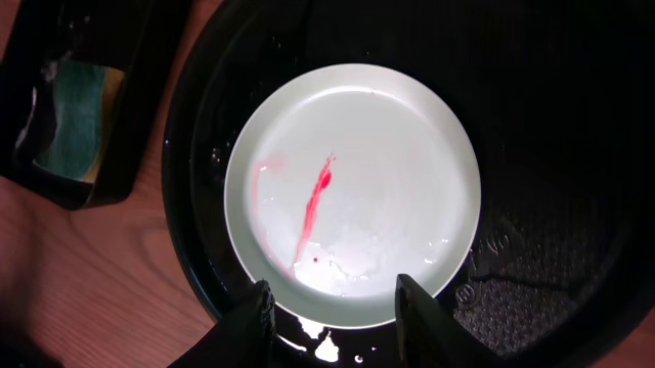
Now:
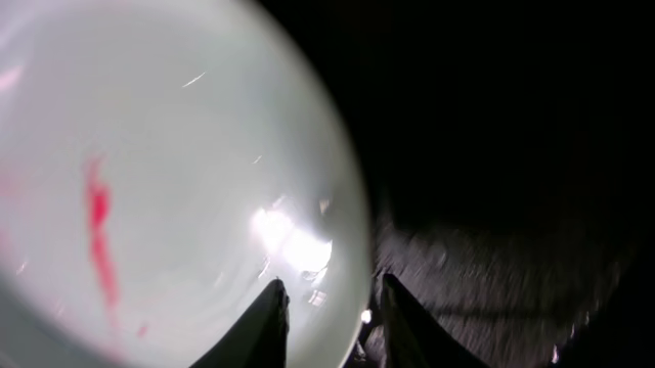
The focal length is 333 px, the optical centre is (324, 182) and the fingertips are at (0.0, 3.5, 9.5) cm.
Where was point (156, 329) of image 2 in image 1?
[322, 261]
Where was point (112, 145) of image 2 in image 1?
[344, 154]
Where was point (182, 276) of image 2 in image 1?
[354, 230]
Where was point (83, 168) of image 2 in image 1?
[324, 161]
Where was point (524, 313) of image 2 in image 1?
[551, 287]
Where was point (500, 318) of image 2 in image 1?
[538, 288]
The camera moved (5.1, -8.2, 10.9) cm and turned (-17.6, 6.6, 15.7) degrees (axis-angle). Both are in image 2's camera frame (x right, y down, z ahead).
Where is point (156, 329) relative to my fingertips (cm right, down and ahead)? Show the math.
Match in image 1: (322, 261)
Lens distortion: small
Corrected for the turn = (322, 261) rotated by (17.6, -6.6, -15.7) degrees = (291, 161)
Shift in y = 161 - 329 = -168 px
Pixels from centre = 161 - 182 = -21 px
Depth = (focal length × move down - pixels from centre × move ahead) / shift = (333 × (-8.2) - (-21) × 10.9) / (-168) = (-2730.6 - (-228.9)) / (-168) = -2501.7 / (-168) = 14.9 cm
Right of the camera = (x - centre x) × depth / focal length = (156 - 324) × 14.9 / 333 = -7.5 cm
Down from the camera = (y - centre y) × depth / focal length = (329 - 182) × 14.9 / 333 = 6.6 cm
Offset = (right, down, depth) - fingertips = (-7.5, 6.6, 14.9) - (0.0, 3.5, 9.5) = (-7.5, 3.1, 5.4) cm
Between the fingers? no
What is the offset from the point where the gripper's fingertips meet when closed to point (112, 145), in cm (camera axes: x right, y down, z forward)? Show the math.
Match in image 1: (344, 154)
Lens distortion: small
Corrected for the turn = (344, 154) rotated by (17.6, -6.6, -15.7) degrees = (282, 46)
Shift in x = 282 - 112 = 170 px
Pixels from centre = 282 - 324 = -42 px
Depth = (focal length × move right - pixels from centre × move ahead) / shift = (333 × 5.1 - (-42) × 10.9) / 170 = (1698.3 - (-457.8)) / 170 = 2156.1 / 170 = 12.7 cm
Right of the camera = (x - centre x) × depth / focal length = (112 - 324) × 12.7 / 333 = -8.1 cm
Down from the camera = (y - centre y) × depth / focal length = (145 - 182) × 12.7 / 333 = -1.4 cm
Offset = (right, down, depth) - fingertips = (-8.1, -1.4, 12.7) - (0.0, 3.5, 9.5) = (-8.1, -4.9, 3.2) cm
Between the fingers? no
